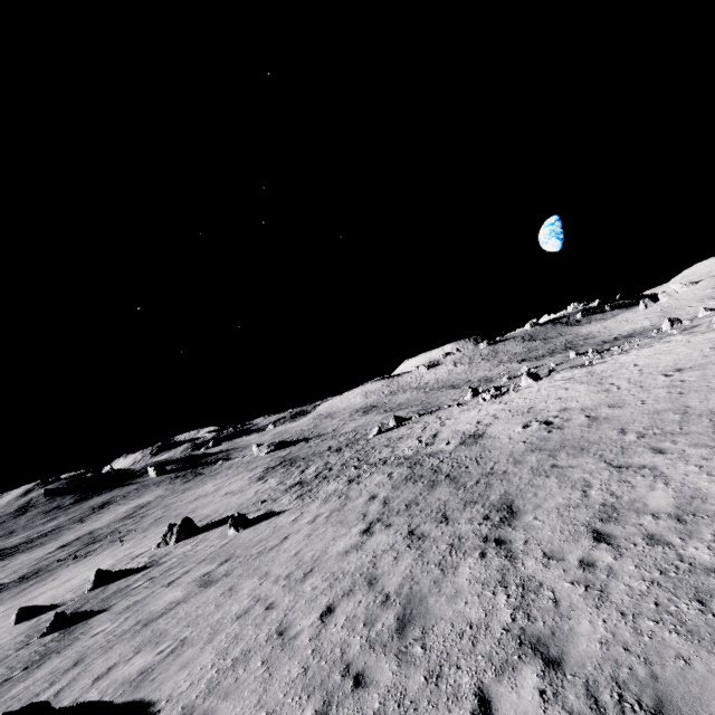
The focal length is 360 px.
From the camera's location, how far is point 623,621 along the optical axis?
195 inches

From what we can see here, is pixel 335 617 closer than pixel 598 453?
Yes

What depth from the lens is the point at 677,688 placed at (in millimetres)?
3922

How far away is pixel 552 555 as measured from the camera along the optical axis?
691 cm

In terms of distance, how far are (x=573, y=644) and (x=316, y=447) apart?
156ft

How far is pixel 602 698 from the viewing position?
13.4 feet

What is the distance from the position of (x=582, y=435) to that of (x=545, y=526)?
6175 millimetres

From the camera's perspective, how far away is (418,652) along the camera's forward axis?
5730 millimetres

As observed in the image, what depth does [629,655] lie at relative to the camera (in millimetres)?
4473

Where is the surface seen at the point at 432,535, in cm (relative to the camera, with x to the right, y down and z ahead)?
(201, 475, 952)

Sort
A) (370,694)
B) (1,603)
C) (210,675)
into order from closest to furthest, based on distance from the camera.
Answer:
(370,694)
(210,675)
(1,603)

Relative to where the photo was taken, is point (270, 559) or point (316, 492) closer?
point (270, 559)

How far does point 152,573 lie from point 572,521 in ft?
58.1

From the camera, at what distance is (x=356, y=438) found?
151ft

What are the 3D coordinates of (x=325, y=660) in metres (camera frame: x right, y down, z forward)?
(-0.56, 5.34, 6.30)

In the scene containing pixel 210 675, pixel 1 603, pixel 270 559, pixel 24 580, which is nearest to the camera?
pixel 210 675

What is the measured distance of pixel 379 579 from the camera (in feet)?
27.3

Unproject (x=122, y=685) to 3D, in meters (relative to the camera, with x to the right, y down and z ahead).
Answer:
(-5.12, 7.13, 7.78)

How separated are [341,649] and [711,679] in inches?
203

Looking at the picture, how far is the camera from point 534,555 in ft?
23.3

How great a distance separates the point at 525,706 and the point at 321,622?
4.39 m

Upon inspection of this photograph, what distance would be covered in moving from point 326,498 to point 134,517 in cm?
3174
